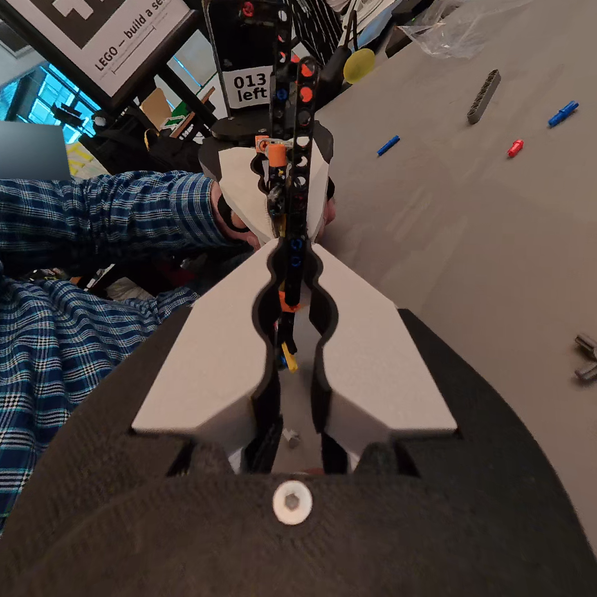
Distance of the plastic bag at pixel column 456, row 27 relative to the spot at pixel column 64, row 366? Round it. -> approximately 51 centimetres
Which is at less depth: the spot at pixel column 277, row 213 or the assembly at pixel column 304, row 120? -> the assembly at pixel column 304, row 120
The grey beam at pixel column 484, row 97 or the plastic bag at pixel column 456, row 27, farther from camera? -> the plastic bag
